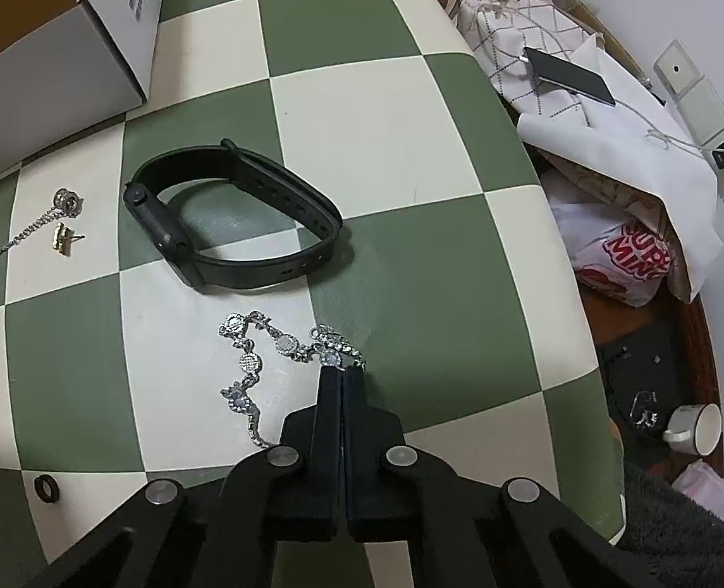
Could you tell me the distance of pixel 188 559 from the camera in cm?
5.5

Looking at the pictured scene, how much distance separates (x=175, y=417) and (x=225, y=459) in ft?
0.08

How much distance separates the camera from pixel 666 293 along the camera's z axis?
59.1 cm

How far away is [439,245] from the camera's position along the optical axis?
14.3 cm

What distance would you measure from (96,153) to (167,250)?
0.10m

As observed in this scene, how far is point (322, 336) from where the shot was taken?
0.13m

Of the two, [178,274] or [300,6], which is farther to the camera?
[300,6]

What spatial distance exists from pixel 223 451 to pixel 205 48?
0.19m

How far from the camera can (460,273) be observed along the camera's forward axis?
14.1 cm

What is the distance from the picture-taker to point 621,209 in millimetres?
451

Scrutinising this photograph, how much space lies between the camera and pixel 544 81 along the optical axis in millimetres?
464

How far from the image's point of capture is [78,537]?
0.11m

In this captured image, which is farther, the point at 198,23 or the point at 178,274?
the point at 198,23

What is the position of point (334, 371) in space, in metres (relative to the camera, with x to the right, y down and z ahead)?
(-0.008, 0.024, 0.118)

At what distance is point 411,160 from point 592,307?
1.898 feet

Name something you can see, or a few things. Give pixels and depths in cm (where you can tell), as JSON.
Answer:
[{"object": "silver bracelet", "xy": [288, 343]}, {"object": "black watch", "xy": [230, 229], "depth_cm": 14.2}, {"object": "checked table", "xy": [375, 134], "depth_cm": 15.3}, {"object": "black ring", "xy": [45, 488]}, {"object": "thin chain", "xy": [21, 235]}, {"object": "white box", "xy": [47, 64], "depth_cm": 10.4}]

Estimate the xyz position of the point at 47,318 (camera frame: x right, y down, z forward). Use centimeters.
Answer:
(-13.8, 1.3, 13.1)

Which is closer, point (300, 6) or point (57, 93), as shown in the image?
point (57, 93)
